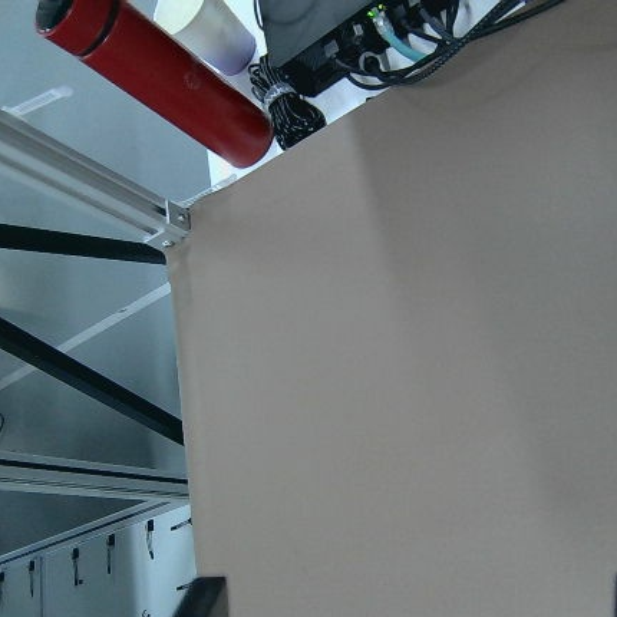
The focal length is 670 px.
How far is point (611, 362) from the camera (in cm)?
39.0
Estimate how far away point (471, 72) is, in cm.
49.0
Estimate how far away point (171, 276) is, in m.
0.594
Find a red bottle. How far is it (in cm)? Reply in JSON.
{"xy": [102, 32], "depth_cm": 51.9}
